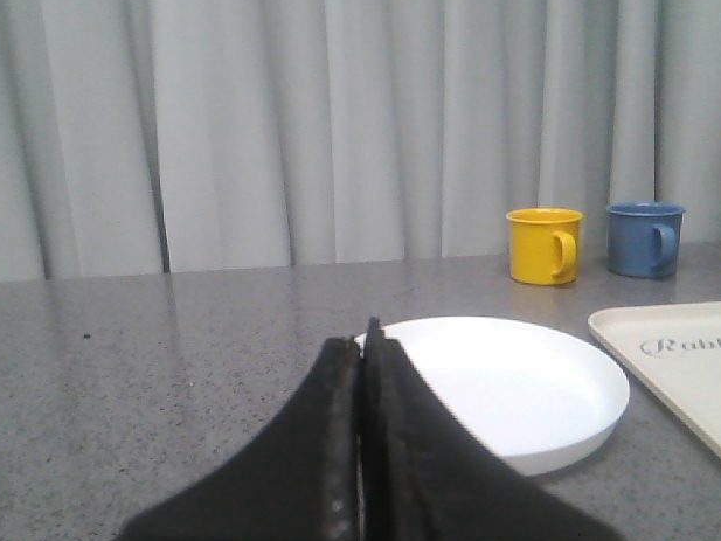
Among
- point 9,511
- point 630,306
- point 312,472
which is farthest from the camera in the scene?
point 630,306

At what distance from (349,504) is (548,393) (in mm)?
334

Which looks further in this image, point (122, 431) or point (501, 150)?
point (501, 150)

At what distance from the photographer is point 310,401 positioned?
8.8cm

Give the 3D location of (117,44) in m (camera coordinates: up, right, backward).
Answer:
(0.257, -0.276, -0.650)

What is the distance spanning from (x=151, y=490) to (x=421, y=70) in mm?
541

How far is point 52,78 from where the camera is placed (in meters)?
0.648

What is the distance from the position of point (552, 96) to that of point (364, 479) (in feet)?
2.167

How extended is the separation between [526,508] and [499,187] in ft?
2.193

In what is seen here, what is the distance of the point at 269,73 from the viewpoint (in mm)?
667

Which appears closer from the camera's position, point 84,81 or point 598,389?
point 598,389

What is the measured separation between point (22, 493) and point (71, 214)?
0.467 metres

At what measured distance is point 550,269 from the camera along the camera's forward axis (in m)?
0.575

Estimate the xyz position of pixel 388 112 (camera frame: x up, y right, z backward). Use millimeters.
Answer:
(188, 33, -675)

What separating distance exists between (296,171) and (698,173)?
493 millimetres

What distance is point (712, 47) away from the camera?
2.169 ft

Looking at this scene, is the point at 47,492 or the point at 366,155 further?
the point at 366,155

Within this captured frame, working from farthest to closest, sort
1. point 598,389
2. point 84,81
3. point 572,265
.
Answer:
point 84,81 → point 572,265 → point 598,389

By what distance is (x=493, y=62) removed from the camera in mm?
658

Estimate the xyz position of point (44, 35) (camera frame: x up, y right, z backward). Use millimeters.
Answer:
(263, -353, -639)

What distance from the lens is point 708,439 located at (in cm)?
30.0

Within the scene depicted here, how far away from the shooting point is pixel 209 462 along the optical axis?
31.8 cm

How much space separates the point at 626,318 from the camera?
46.6cm
